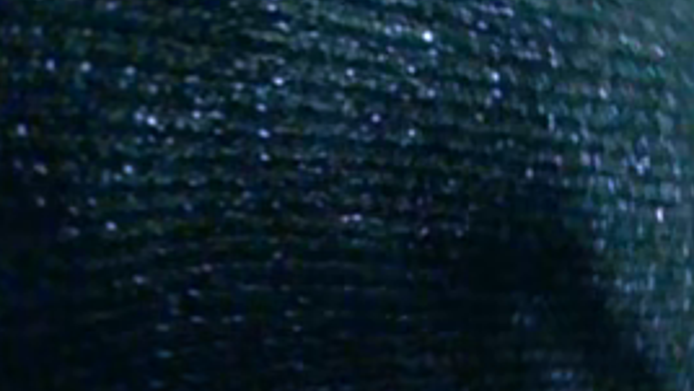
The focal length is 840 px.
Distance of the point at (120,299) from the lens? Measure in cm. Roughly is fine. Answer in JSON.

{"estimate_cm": 9}

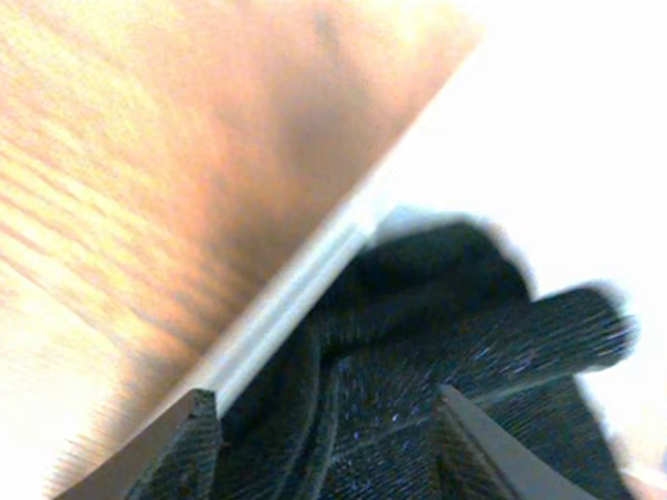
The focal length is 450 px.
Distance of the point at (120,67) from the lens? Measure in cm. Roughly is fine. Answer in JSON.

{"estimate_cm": 25}

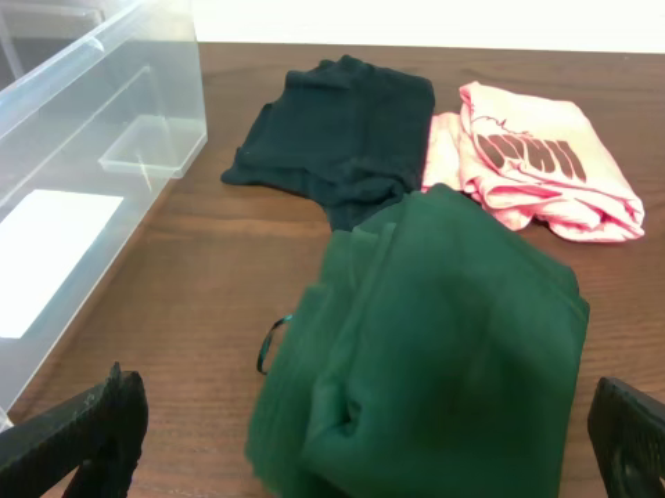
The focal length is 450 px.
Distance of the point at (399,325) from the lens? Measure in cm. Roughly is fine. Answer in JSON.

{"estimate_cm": 18}

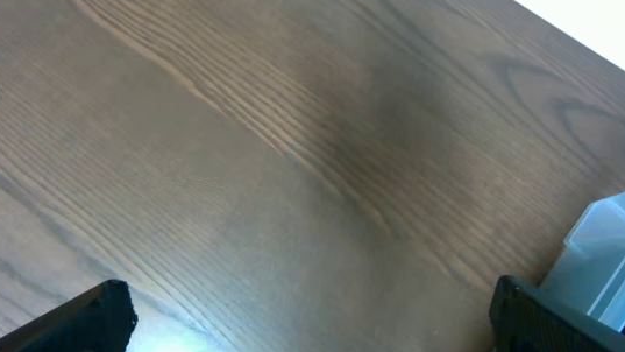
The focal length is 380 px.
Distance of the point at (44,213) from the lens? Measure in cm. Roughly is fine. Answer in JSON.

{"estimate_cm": 36}

